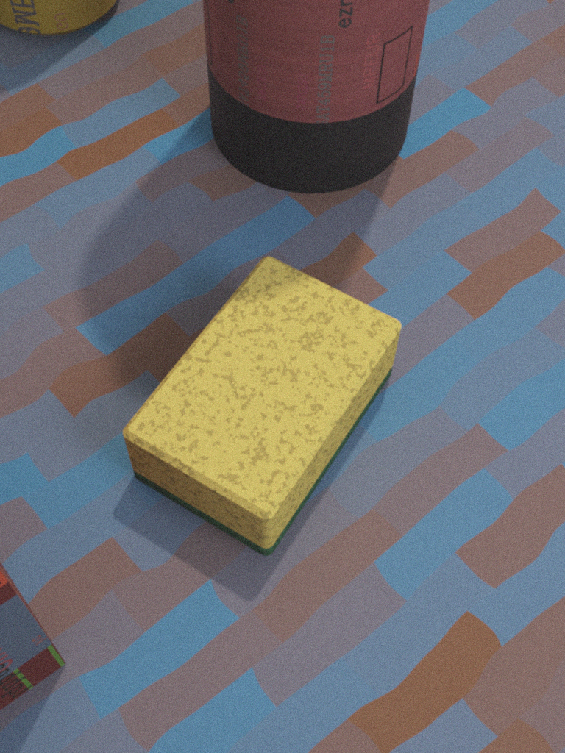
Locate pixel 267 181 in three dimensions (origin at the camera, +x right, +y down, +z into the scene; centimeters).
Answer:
(-0.6, -8.3, 39.7)

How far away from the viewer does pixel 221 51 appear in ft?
1.174

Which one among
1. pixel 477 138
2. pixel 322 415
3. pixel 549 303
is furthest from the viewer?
pixel 477 138

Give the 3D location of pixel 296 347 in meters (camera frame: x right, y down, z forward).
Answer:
(0.005, -0.010, 0.316)

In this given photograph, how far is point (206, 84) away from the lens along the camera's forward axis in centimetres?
43.2

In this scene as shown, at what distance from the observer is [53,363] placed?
0.352 metres

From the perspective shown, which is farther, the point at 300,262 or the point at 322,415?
the point at 300,262

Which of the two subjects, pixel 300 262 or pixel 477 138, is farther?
pixel 477 138

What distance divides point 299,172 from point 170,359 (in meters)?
0.098

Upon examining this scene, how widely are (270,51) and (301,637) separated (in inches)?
8.08

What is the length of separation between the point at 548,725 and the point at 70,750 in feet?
0.476

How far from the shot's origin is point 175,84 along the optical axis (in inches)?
16.99

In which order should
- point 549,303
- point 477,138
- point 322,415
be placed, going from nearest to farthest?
point 322,415, point 549,303, point 477,138

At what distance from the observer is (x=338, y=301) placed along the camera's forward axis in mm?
327

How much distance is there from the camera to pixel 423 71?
0.439m

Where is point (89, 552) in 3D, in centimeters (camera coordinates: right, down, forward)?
(-6.4, 5.9, 31.3)

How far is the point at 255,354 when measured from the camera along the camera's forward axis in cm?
31.5

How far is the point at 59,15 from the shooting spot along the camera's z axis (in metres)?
0.433

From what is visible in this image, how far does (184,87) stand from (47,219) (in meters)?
0.095

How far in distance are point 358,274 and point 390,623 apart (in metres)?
0.141

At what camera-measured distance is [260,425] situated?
0.986 ft
